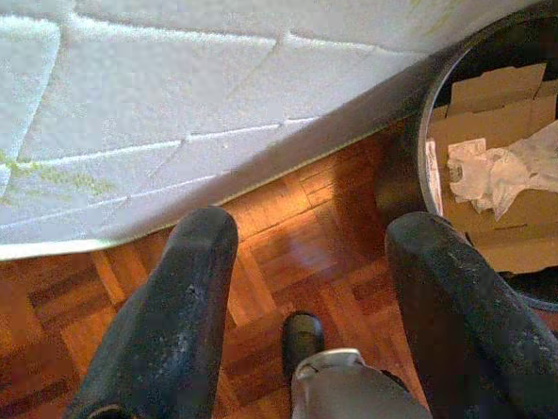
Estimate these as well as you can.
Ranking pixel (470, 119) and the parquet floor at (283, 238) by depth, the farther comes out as the parquet floor at (283, 238).
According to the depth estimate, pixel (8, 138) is 155 mm from the camera.
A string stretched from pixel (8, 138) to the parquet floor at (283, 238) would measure 495 mm.
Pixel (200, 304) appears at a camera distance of 65 mm.
